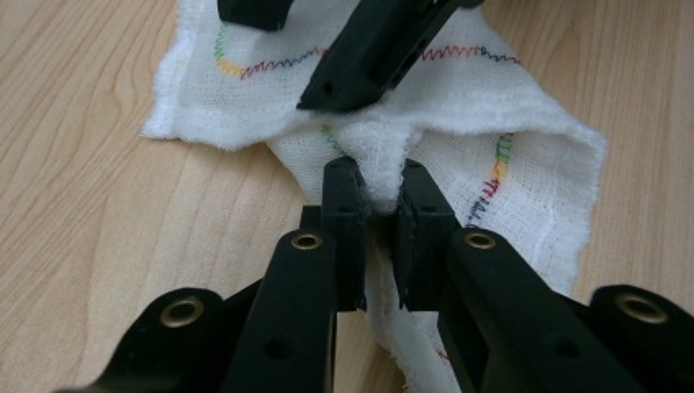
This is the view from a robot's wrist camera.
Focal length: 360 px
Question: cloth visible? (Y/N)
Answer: Y

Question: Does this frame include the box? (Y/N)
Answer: N

